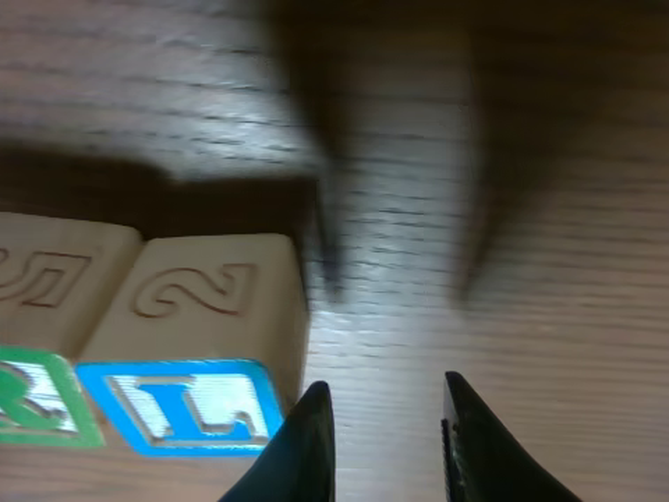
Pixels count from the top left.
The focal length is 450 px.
Q: What's the camera depth reading for the white picture cube at (31, 276)? [mm]
A: Estimated at 77 millimeters.
Q: For alignment with the white picture cube at (31, 276), would you move the gripper left or right?
A: I'd say left.
Q: Need the vertical delta between the gripper's pointing axis and the white picture cube at (31, 276) in gripper coordinates. [mm]
A: Target offset 35 millimeters up.
